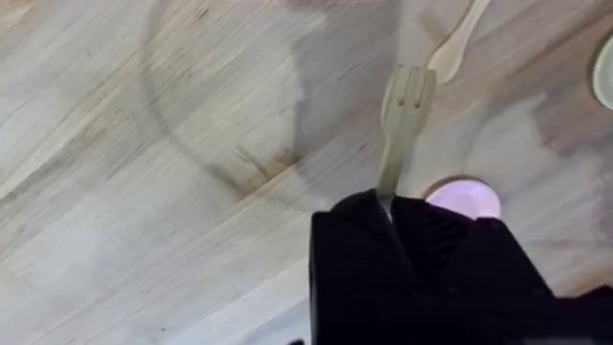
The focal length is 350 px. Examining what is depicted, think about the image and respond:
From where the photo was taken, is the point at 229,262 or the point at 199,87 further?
the point at 229,262

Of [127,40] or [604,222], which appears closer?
[127,40]

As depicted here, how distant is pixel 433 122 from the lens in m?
0.316

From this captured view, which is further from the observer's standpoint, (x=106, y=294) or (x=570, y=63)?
(x=106, y=294)

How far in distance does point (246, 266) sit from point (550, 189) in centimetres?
31.7

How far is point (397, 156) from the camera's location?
7.74 inches

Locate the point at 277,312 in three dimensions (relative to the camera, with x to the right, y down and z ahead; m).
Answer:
(-0.030, 0.156, 0.398)

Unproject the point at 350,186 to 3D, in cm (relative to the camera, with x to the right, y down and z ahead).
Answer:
(4.5, 1.0, 34.0)

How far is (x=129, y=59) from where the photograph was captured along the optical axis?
0.960 ft

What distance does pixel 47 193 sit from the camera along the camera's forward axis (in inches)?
13.33

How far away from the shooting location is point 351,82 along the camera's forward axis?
302 mm

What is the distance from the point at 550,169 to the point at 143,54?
38.6 centimetres

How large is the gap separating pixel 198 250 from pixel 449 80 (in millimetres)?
293

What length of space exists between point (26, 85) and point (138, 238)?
0.168 m

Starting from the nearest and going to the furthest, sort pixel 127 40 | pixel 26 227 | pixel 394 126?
pixel 394 126 → pixel 127 40 → pixel 26 227

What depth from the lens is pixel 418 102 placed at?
18.9 cm

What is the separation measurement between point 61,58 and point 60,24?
27 millimetres

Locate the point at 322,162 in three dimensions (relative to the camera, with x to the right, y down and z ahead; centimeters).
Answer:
(1.8, -1.3, 33.0)

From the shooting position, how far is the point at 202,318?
0.400 metres

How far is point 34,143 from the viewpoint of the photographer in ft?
1.048

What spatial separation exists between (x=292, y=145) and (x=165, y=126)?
0.116 m

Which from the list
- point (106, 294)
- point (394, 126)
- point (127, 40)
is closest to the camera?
point (394, 126)

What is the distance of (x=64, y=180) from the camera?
33.4cm
